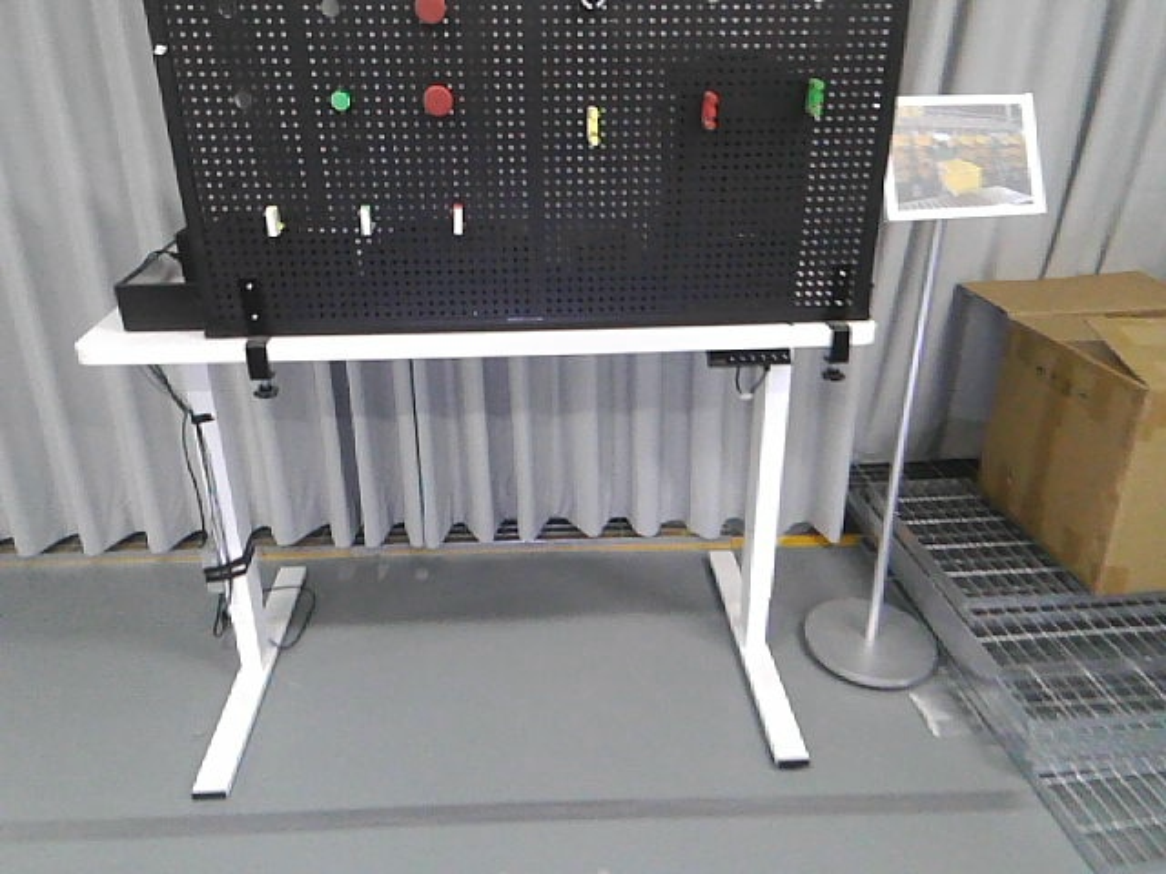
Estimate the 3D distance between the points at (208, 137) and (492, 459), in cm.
119.0
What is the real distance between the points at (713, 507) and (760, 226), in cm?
113.1
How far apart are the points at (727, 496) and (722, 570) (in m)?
0.245
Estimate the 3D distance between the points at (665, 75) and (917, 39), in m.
0.976
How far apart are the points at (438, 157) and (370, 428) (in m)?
1.037
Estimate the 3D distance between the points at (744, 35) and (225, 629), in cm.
166.9
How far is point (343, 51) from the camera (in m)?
1.161
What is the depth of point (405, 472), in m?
2.199
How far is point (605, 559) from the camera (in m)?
2.296
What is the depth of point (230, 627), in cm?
206.6
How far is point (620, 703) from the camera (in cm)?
182.7
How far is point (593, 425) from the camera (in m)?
2.183
